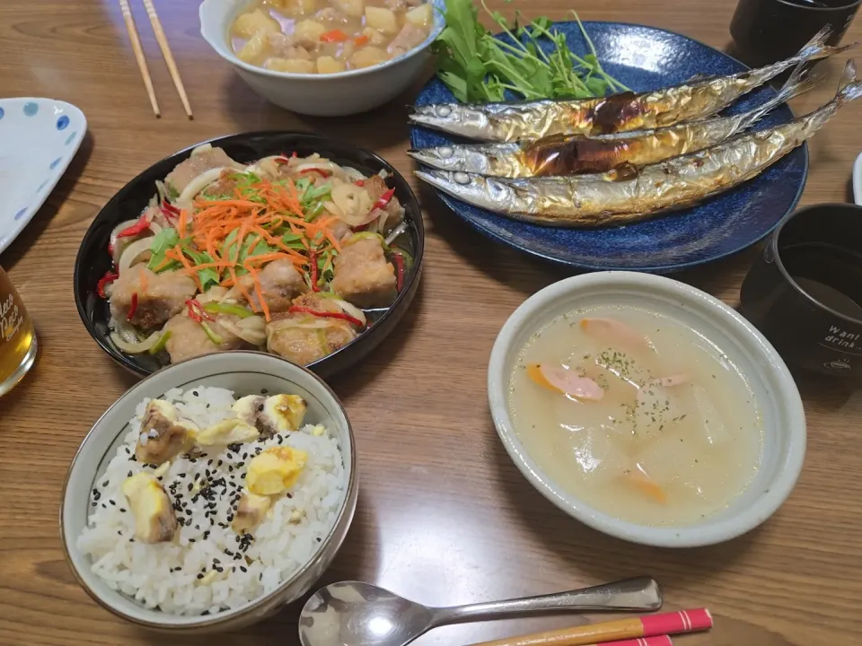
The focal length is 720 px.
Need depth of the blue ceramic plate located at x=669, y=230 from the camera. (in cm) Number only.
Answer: 45.0
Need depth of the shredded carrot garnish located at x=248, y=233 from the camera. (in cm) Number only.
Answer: 43.4
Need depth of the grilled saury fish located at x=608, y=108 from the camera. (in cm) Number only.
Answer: 51.1
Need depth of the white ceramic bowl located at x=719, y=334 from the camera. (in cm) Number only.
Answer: 36.8
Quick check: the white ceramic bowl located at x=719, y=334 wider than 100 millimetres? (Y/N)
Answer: Y
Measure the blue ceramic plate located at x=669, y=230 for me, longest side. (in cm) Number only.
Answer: 24.6
